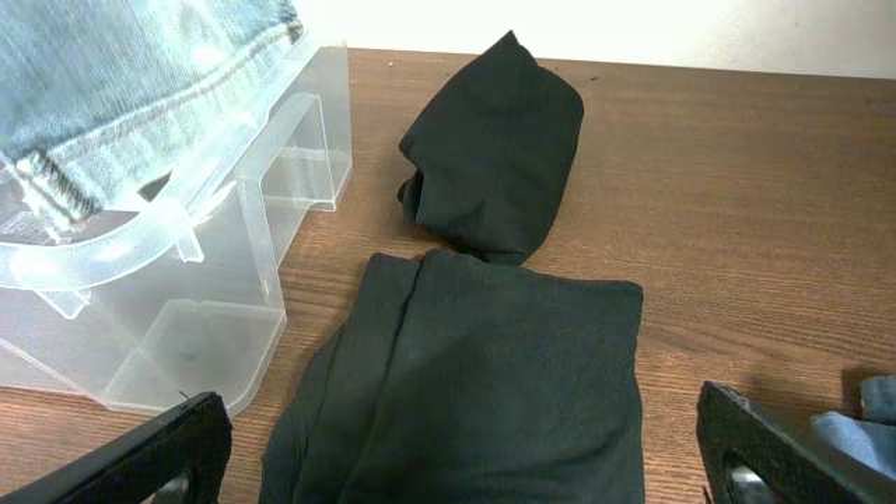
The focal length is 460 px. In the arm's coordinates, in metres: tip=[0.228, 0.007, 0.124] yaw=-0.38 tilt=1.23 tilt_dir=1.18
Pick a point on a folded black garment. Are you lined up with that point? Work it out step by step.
Folded black garment: at (476, 378)
Going straight down, the gripper lands: below the image
Offset right in the image ≈ 0.018 m
Offset up in the image ≈ 0.075 m
Image right, in the arm's axes = (cos(yaw), sin(yaw)) = (cos(-0.38), sin(-0.38)) = (0.929, -0.371)
Image up, in the arm's axes = (-sin(yaw), cos(yaw)) = (0.371, 0.929)
Move = offset right * image right + offset up * image up = 0.018 * (0.929, -0.371) + 0.075 * (0.371, 0.929) = (0.045, 0.063) m
New position = tip + move = (0.228, 0.007) + (0.045, 0.063) = (0.273, 0.070) m
Length of the move = sqrt(0.045^2 + 0.063^2) = 0.077 m
Lined up (within 0.02 m)? 0.077 >= 0.02, so no
